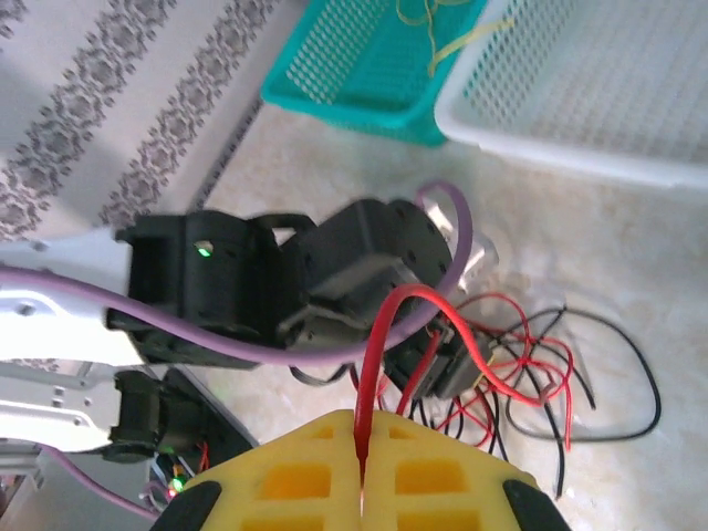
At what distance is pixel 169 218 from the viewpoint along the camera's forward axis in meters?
0.24

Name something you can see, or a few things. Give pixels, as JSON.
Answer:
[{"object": "red wire", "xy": [382, 333]}]

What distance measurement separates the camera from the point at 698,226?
346mm

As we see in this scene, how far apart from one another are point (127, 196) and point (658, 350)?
0.73 meters

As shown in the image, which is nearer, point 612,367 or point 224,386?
point 612,367

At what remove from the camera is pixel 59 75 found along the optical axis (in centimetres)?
58.4

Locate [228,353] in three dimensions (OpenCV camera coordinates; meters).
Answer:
(-0.061, 0.040, 0.211)

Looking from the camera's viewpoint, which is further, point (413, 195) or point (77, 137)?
point (77, 137)

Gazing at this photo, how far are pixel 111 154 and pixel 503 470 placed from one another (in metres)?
0.75

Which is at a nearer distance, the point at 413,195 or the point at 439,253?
the point at 439,253

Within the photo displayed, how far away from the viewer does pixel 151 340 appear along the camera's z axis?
0.688 feet

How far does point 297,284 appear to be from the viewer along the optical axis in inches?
9.36

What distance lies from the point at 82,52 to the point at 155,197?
9.04 inches

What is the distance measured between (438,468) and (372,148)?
53.0cm

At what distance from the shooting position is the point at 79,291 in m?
0.20

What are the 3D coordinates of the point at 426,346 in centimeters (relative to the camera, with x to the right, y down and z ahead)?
(5.3, 5.6, 31.9)

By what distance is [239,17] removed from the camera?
0.73 m

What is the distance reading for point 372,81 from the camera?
603 millimetres
